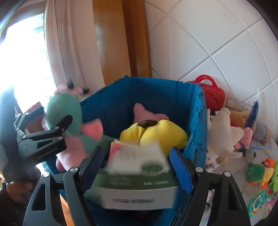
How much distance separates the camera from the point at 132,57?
675 mm

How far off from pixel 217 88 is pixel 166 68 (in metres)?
0.399

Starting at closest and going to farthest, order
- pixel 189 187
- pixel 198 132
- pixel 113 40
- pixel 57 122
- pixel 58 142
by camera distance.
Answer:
pixel 189 187 < pixel 58 142 < pixel 57 122 < pixel 198 132 < pixel 113 40

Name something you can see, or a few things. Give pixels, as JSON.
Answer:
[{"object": "white tiled wall", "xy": [217, 35]}]

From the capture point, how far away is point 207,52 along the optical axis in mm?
487

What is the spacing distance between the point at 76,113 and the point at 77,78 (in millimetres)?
1295

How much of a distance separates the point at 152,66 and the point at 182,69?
0.795 ft

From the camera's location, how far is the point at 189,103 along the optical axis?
0.483 meters

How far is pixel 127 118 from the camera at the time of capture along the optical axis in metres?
0.610

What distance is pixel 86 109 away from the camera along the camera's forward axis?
375 mm

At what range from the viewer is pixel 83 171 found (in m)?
0.071

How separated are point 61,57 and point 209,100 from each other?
4.584 feet

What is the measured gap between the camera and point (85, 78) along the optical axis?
1.252 meters

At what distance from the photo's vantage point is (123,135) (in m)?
0.314

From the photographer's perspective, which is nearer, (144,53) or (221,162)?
(221,162)

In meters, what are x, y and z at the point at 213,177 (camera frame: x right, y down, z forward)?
(0.065, 0.050, 0.063)

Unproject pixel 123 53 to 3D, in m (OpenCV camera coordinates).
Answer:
(-0.093, -0.457, 0.640)
